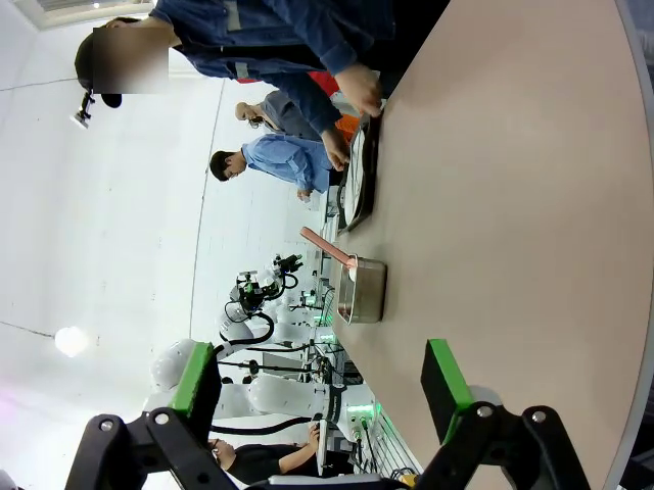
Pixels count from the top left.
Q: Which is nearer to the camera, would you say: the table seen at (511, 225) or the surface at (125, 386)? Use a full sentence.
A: Out of the table seen at (511, 225) and the surface at (125, 386), closest to the camera is the table seen at (511, 225).
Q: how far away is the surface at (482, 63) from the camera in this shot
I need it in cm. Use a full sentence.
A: The distance from the camera to the surface at (482, 63) is 33.1 centimetres.
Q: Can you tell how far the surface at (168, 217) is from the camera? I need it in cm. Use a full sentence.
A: The surface at (168, 217) appears at a camera distance of 451.7 centimetres.
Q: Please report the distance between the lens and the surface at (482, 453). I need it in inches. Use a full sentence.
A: The distance between the lens and the surface at (482, 453) is 3.5 inches.
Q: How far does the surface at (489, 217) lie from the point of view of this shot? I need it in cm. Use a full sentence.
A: Seen from the camera, the surface at (489, 217) lies at a depth of 31.0 centimetres.
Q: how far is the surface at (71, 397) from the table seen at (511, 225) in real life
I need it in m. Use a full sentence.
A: The actual distance between the table seen at (511, 225) and the surface at (71, 397) is close to 5.275 metres.
